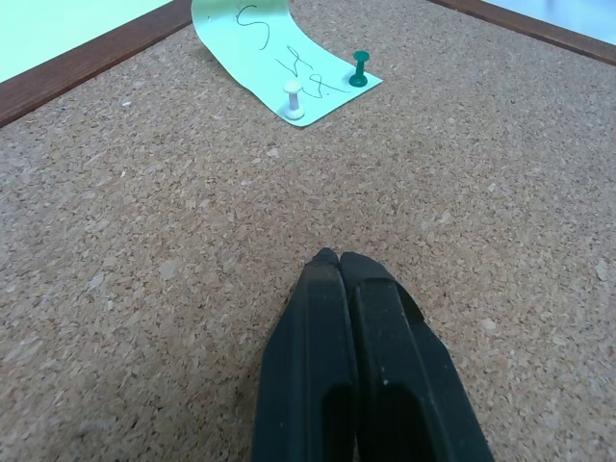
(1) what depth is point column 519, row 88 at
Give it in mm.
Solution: approximately 171 mm
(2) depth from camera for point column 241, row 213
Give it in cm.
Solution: approximately 11.5 cm
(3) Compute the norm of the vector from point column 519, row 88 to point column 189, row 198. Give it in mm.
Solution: approximately 154 mm
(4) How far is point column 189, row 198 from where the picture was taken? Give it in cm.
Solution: approximately 11.6 cm
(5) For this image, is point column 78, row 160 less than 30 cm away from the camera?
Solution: yes
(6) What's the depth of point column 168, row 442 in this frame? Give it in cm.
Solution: approximately 7.9 cm
